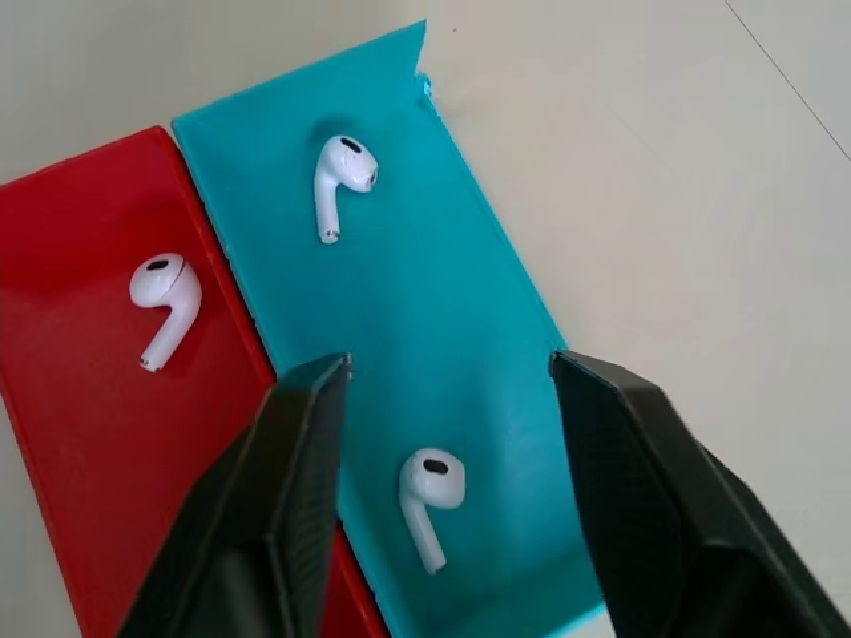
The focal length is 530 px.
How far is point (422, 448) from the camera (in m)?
0.158
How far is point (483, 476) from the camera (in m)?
0.158
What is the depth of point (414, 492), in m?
0.149
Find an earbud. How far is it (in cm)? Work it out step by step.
Pixel: (431, 497)
Edge pixels: (415, 545), (442, 451)
Size in the image = sqrt((442 - 415)^2 + (545 - 451)^2) = 98 px
Actual size: about 2.7 cm
Distance from the camera = focal length * actual size / size in the image = 530 * 2.7 / 98 = 14.6 cm
